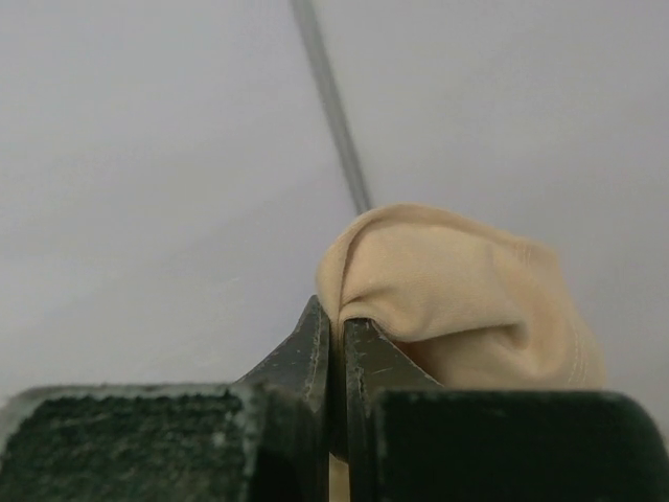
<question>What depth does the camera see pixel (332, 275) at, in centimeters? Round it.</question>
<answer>Close to 13 cm.</answer>
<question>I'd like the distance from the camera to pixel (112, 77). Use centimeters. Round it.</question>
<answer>67 cm.</answer>
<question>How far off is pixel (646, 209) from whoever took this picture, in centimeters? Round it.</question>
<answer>Around 54 cm.</answer>
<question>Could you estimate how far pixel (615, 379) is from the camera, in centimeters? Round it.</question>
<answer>70 cm or so.</answer>
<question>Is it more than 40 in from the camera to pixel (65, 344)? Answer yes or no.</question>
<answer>no</answer>
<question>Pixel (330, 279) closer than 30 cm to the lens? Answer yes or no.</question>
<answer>yes</answer>
